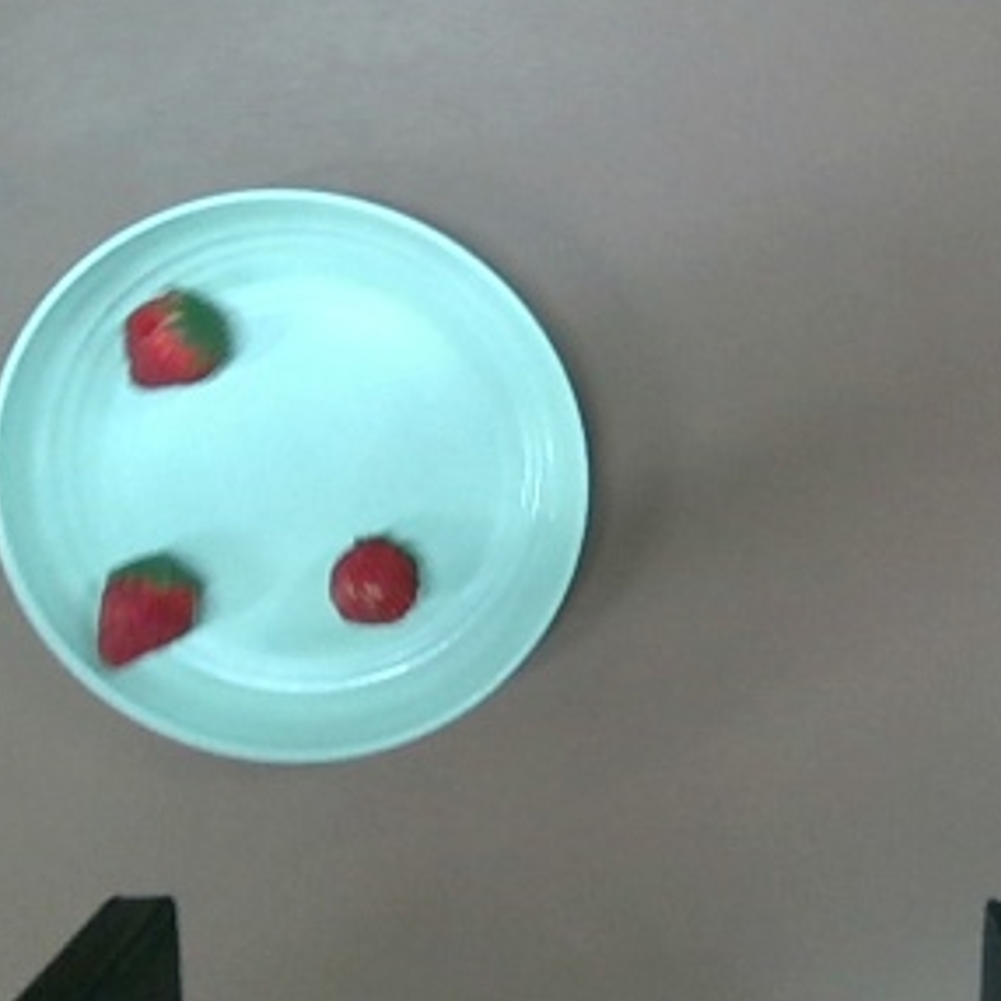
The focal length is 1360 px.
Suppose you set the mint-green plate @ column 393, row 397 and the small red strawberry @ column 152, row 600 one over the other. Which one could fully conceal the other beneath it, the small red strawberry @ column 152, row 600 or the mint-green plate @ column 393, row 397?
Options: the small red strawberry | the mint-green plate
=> the mint-green plate
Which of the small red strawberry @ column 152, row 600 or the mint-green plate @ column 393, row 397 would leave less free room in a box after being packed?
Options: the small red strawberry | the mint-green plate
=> the mint-green plate
